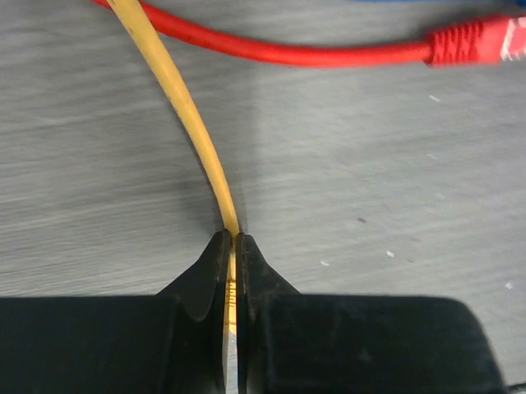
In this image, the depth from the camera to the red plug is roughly 116mm.
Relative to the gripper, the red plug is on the right.
